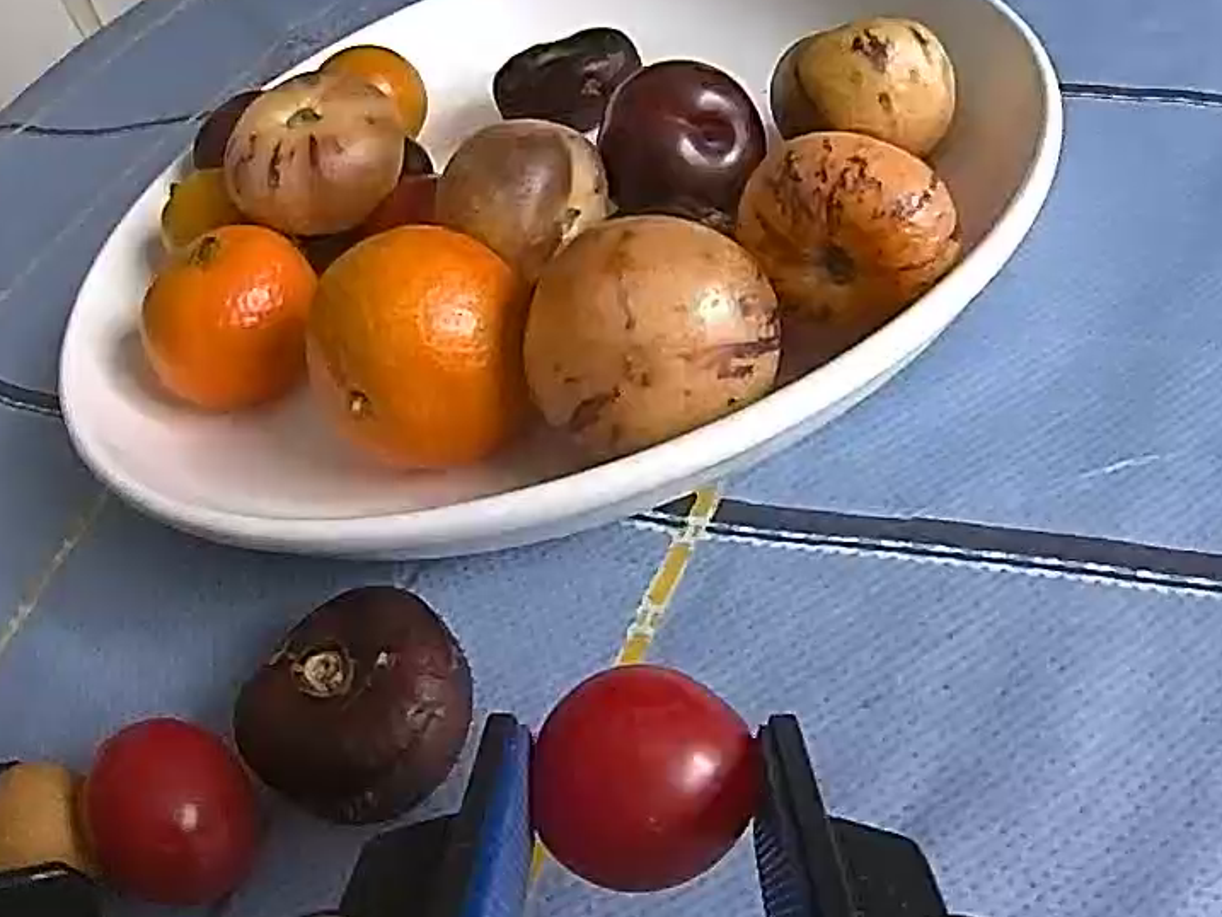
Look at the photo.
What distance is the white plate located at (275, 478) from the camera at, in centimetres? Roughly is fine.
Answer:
The depth is 22 cm.
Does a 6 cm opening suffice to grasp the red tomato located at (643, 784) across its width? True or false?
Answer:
true
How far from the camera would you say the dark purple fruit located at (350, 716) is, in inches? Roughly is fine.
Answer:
Roughly 6 in.
